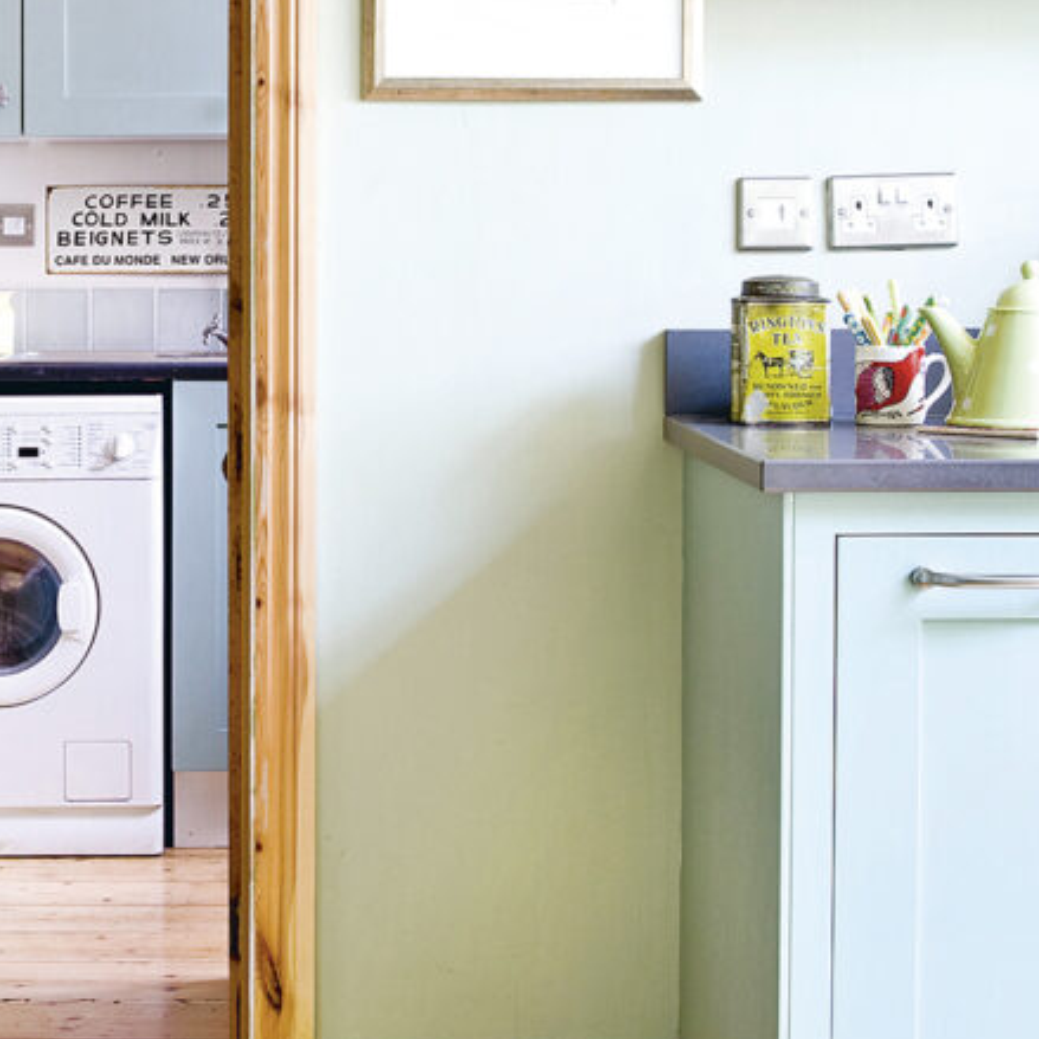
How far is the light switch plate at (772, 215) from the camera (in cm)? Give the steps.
Edges: (735, 215), (817, 215)
True size: about 9.7 cm
Size in pixels = 817 - 735 = 82 px
Focal length: about 2290 px
Depth = focal length * true size / size in pixels = 2290 * 9.7 / 82 = 270.9 cm
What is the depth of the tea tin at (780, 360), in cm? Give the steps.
Edges: (780, 275), (780, 425)
True size: about 16.8 cm
Size in pixels = 425 - 275 = 150 px
Depth = focal length * true size / size in pixels = 2290 * 16.8 / 150 = 256.5 cm
